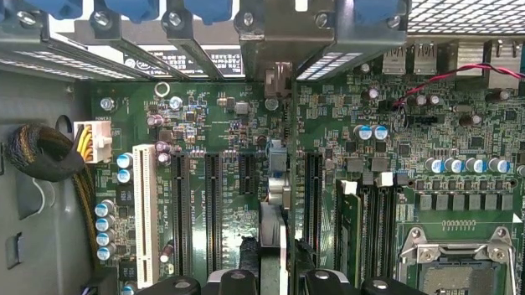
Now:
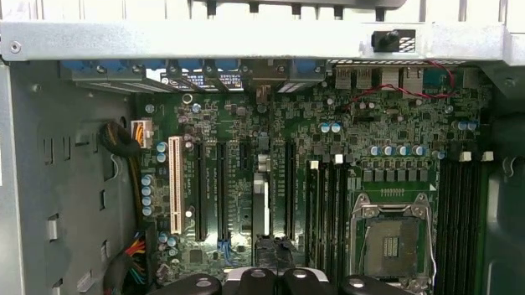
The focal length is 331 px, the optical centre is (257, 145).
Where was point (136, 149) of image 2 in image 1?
[77, 166]
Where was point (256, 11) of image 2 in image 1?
out of view
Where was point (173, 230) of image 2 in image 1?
[141, 283]
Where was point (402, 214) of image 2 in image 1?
[473, 257]
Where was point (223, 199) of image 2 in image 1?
[214, 236]
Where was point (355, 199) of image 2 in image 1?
[405, 234]
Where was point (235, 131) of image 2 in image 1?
[233, 138]
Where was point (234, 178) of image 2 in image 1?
[230, 205]
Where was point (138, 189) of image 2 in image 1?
[92, 222]
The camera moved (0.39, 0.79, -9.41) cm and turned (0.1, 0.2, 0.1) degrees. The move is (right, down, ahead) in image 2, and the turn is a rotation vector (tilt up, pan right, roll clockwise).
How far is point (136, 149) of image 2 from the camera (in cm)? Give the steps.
Same point in image 1: (77, 166)
Lens distortion: small
With the camera's turn undone = (77, 166) rotated by (-0.1, -0.2, -0.1) degrees = (76, 167)
Disparity in x = 76 - 136 = -60 px
Pixels from centre = 76 - 257 = -181 px
Depth = (focal length * move right - pixels from centre * move ahead) / disparity = (331 * 0.39 - (-181) * (-9.41)) / (-60) = (129.09 - 1703.21) / (-60) = -1574.12 / (-60) = 26.2 cm
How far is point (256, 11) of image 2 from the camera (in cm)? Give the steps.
Same point in image 1: out of view, so can't triangulate
Depth ~ 30.9 cm
